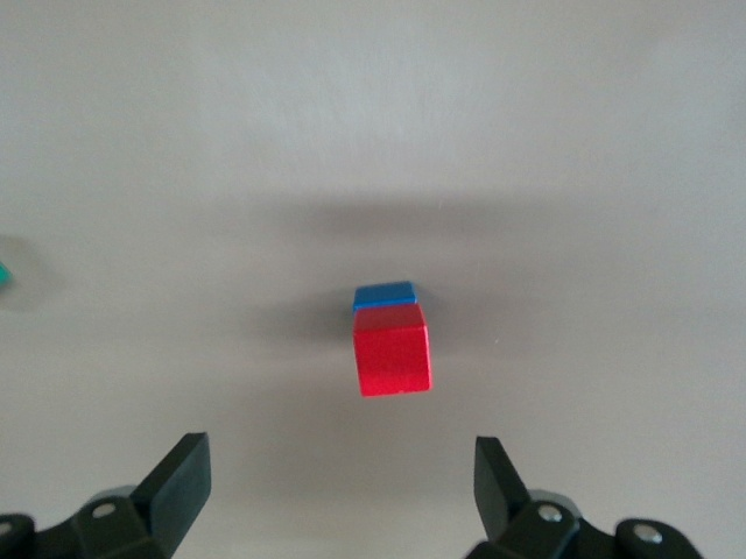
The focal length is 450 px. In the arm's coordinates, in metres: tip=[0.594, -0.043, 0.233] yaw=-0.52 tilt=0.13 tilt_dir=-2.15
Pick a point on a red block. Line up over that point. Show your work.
Red block: pixel (394, 349)
Going straight down, the gripper lands at: (362, 291)
Gap right in the image ≈ 0.023 m
Gap up in the image ≈ -0.018 m
Image right, in the arm's axes = (cos(yaw), sin(yaw)) = (cos(-0.52), sin(-0.52)) = (0.868, -0.497)
Image up, in the arm's axes = (-sin(yaw), cos(yaw)) = (0.497, 0.868)
Move = gap right * image right + gap up * image up = 0.023 * (0.868, -0.497) + (-0.018) * (0.497, 0.868) = (0.011, -0.027) m
Goal = tip + move = (0.594, -0.043) + (0.011, -0.027) = (0.605, -0.070) m
Length of the move = sqrt(0.011^2 + (-0.027)^2) = 0.029 m
Lined up to begin with (within 0.02 m)? 0.029 >= 0.02, so no
